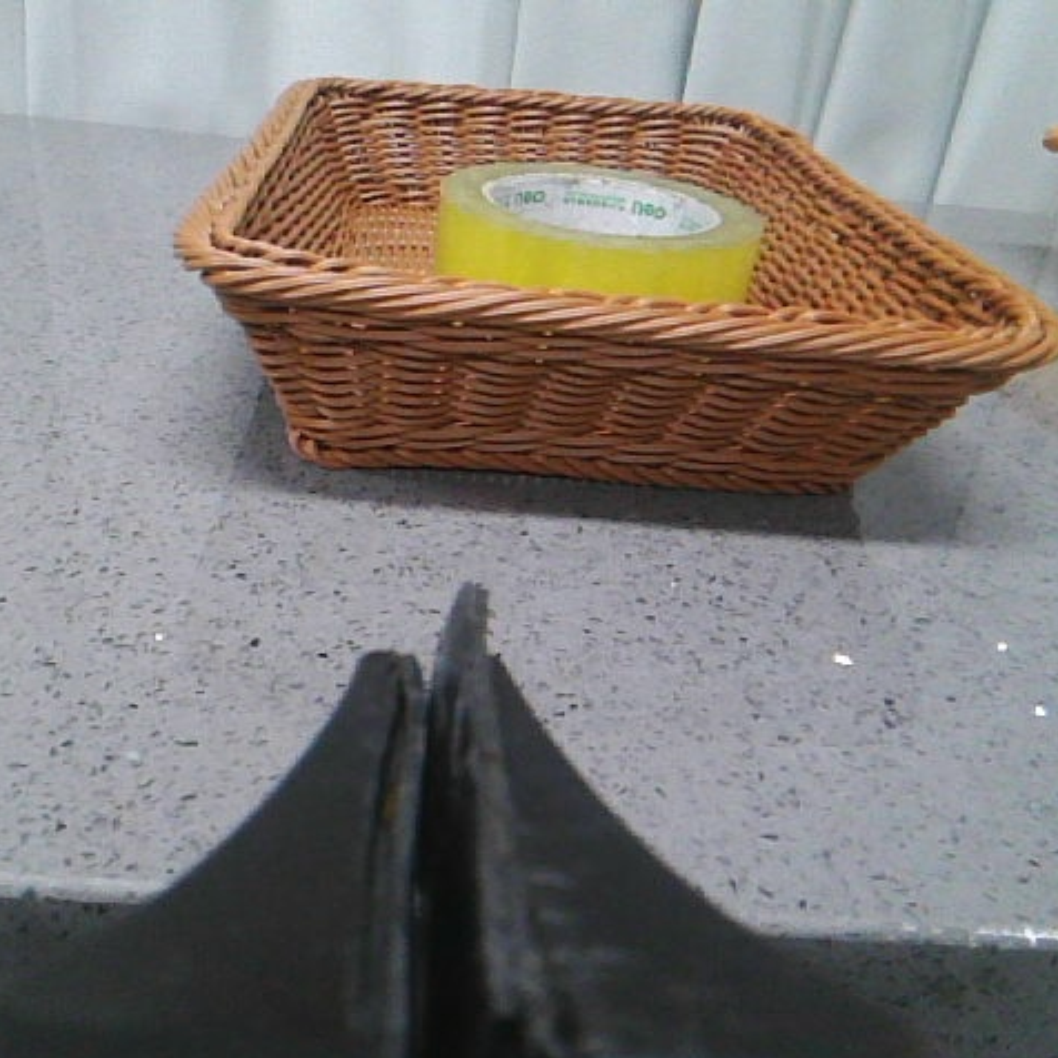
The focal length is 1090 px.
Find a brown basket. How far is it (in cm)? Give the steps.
Pixel: (619, 390)
Edge pixels: (186, 264), (1049, 311)
Size in pixels = √((1049 − 186)² + (311 − 264)²) = 864 px
Physical size ≈ 23.4 cm
Distance = focal length × physical size ÷ size in pixels = 1090 × 23.4 ÷ 864 = 29.5 cm
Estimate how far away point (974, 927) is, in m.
0.194
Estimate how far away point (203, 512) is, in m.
0.295
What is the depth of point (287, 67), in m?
0.744
